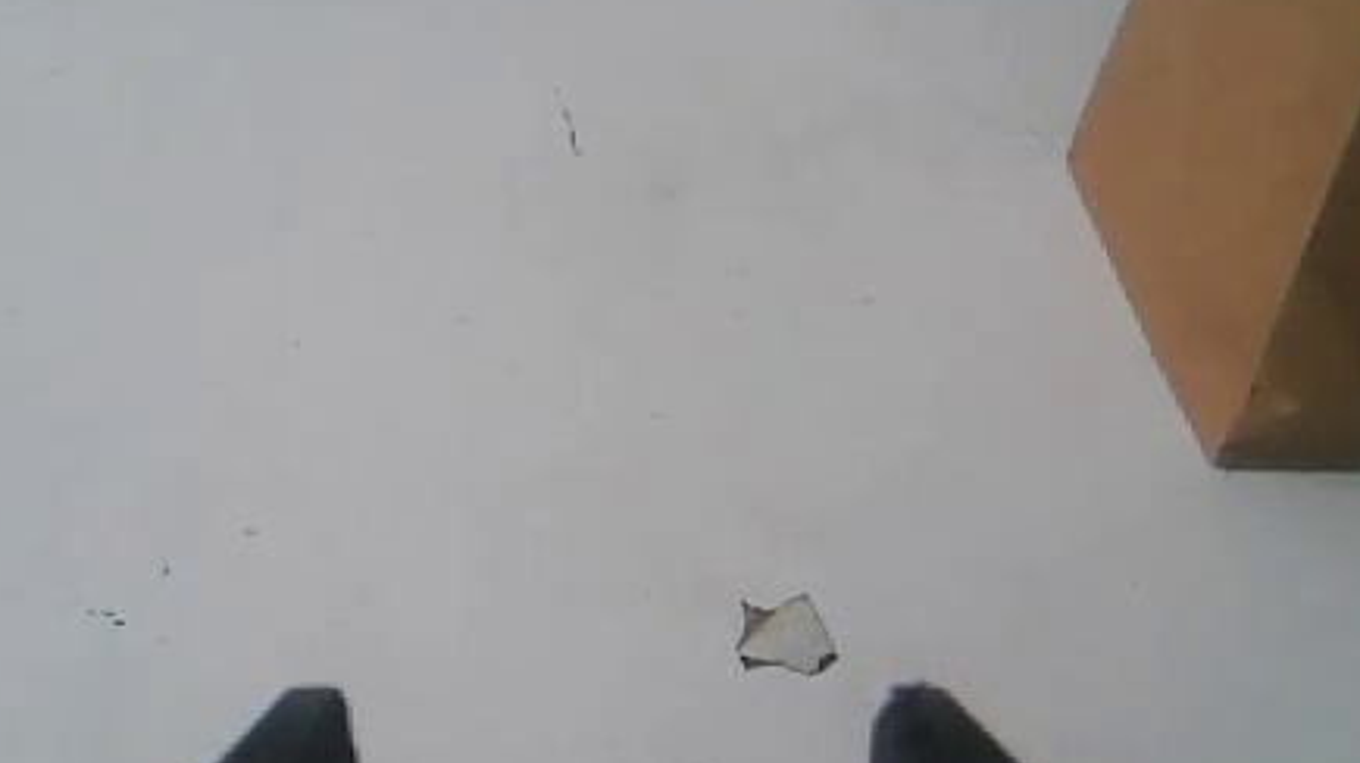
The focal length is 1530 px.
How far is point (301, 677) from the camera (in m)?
0.304
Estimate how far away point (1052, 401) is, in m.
0.384
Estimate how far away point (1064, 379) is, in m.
0.392
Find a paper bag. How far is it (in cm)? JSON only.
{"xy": [1339, 142], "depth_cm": 31.3}
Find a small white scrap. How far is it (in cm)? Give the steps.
Position in the image: (783, 636)
Opposite edges: (742, 634), (826, 634)
Span in pixels = 826 - 742 = 84 px
Actual span: about 1.8 cm
Depth = focal length * actual span / span in pixels = 1530 * 1.8 / 84 = 32.8 cm
